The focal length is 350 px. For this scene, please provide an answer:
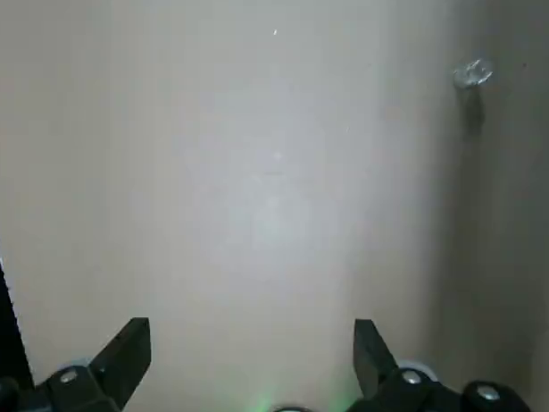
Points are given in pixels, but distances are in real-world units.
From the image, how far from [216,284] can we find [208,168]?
0.217 m

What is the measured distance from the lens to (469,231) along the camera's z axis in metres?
0.525

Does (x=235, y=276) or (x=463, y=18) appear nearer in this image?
(x=463, y=18)

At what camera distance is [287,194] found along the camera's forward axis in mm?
565

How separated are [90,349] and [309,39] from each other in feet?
2.495

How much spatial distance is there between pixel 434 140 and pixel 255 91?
0.895 feet

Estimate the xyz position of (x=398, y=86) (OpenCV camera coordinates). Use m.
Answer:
(0.175, -0.169, 0.489)

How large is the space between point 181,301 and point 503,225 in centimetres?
56.6

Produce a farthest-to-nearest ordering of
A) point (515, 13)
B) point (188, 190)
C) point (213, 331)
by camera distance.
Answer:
point (213, 331) → point (188, 190) → point (515, 13)

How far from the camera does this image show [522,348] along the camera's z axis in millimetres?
557

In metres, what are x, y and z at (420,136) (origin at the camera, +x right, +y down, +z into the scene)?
(0.212, -0.101, 0.502)

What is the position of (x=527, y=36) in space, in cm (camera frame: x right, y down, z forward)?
(32.2, -21.6, 44.4)

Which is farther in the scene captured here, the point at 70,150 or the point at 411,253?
the point at 70,150

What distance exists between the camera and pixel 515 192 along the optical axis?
0.497m

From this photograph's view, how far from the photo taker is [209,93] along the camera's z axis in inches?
21.45

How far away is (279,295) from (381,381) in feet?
1.731

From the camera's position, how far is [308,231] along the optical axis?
1.888 feet

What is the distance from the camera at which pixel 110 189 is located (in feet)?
2.067

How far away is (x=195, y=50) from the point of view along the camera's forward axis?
53.0 cm

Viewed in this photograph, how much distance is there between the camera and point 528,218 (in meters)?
0.502

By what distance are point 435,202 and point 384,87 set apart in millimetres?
188

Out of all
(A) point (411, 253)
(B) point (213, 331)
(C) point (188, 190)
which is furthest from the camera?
(B) point (213, 331)
